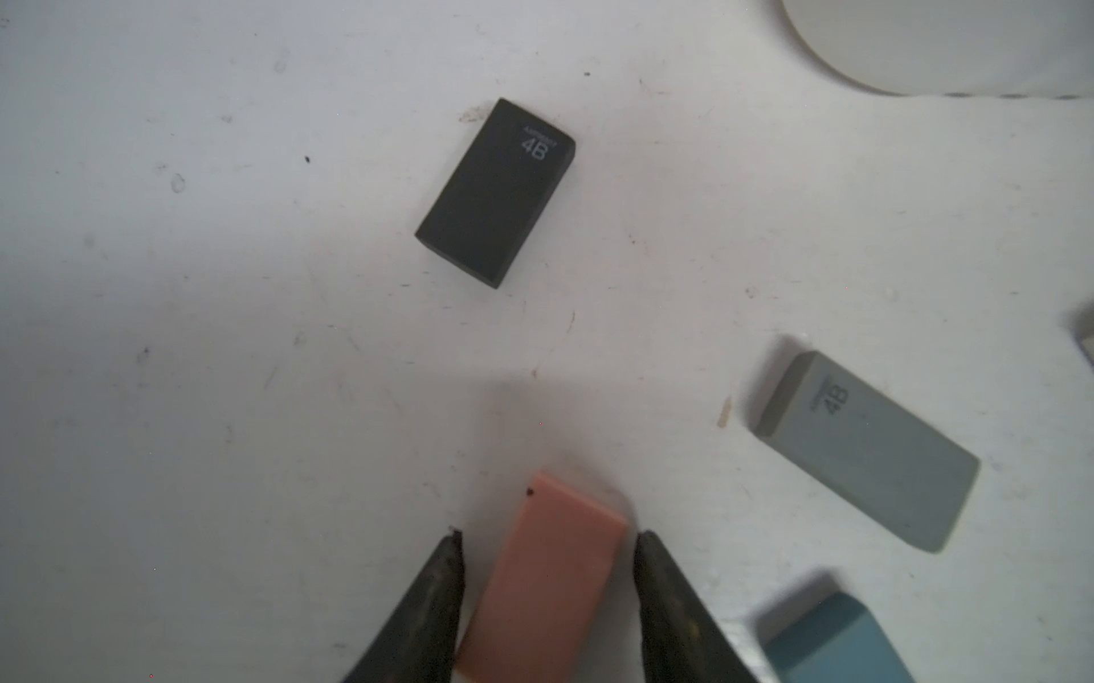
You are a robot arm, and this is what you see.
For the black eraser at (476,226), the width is 2.5 centimeters.
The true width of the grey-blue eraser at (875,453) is 2.5 centimeters.
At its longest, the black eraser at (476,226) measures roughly 4.4 centimeters.
